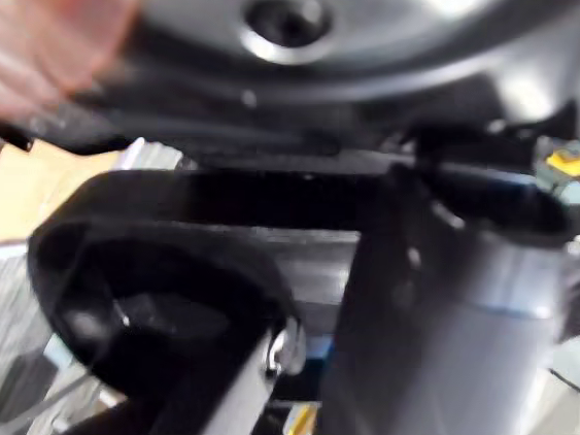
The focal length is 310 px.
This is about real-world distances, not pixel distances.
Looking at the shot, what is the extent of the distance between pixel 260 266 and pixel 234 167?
37mm

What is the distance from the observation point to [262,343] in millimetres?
99

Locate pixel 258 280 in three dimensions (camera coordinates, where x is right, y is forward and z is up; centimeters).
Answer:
(-1.1, 10.8, -2.2)

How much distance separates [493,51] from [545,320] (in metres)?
0.040

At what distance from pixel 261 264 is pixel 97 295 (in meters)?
0.058

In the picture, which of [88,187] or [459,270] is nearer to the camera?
[459,270]

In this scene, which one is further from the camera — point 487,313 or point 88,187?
point 88,187

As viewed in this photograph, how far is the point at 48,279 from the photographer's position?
0.095 metres

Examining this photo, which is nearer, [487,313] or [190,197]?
[487,313]

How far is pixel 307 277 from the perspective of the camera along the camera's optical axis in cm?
10.8

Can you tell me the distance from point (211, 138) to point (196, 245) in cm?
4.5

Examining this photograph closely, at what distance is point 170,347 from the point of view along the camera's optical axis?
4.76 inches

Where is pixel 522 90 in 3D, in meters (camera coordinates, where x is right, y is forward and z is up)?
(0.037, 0.048, 0.020)

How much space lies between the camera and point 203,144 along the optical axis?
6.7 cm

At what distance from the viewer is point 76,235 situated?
0.091 metres

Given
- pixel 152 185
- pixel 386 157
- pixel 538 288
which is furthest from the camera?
pixel 152 185

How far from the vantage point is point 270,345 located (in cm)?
10.4

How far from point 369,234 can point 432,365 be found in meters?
0.025

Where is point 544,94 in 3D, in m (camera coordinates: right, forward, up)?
(0.041, 0.049, 0.020)

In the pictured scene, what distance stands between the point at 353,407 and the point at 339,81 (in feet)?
0.197

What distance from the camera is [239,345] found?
9.4 cm

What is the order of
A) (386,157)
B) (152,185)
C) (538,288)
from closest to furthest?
(538,288)
(386,157)
(152,185)

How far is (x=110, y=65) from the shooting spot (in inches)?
2.08
